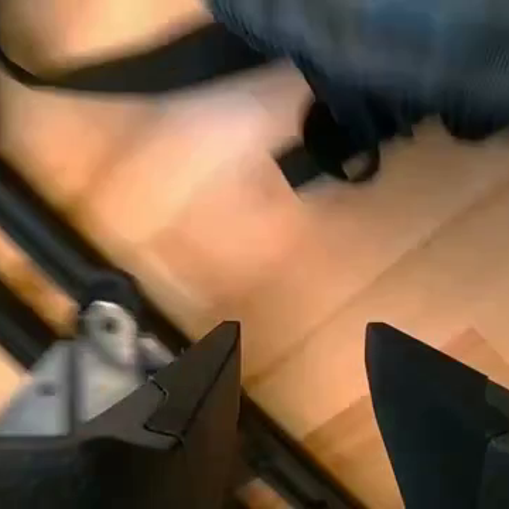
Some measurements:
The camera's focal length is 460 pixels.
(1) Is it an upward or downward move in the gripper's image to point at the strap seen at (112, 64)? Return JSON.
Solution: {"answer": "up"}
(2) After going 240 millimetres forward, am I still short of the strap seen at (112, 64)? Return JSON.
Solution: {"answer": false}
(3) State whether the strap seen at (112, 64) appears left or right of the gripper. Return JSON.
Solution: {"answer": "left"}
